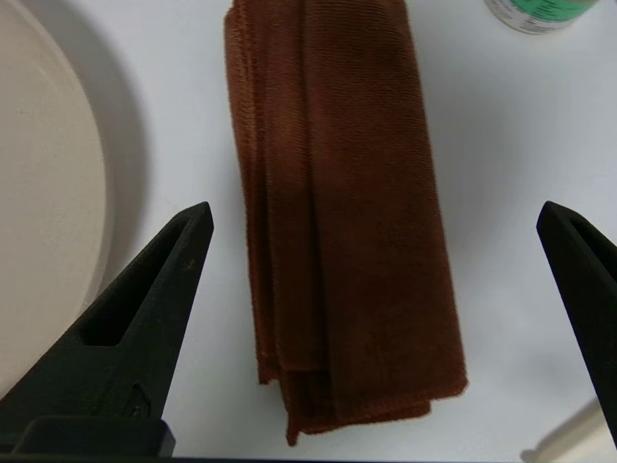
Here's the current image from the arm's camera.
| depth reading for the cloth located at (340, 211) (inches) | 6.7 |
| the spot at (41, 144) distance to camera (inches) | 7.8 |
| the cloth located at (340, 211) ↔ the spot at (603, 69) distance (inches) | 7.8 |
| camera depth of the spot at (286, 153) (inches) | 7.0 |
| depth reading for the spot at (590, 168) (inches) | 9.3 |
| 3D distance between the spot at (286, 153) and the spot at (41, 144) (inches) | 4.4 |
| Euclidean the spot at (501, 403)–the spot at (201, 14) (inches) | 9.9 |
